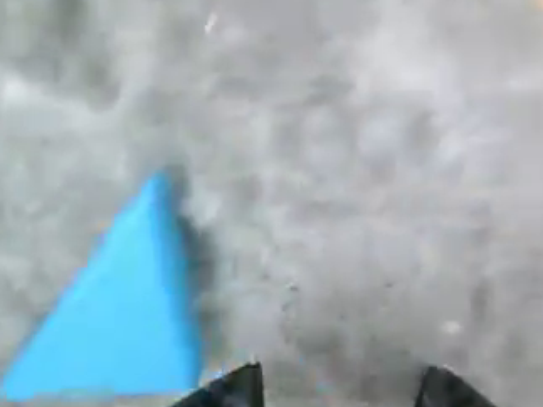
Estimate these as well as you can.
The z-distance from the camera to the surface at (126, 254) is 12.1 cm.
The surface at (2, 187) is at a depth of 12.3 cm.
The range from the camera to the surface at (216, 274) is 12.7 cm.
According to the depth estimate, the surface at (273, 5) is 11.0 cm from the camera.
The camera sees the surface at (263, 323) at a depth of 13.0 cm.
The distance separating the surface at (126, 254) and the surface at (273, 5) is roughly 4.4 cm.
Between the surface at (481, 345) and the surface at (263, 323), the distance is 3.8 cm.
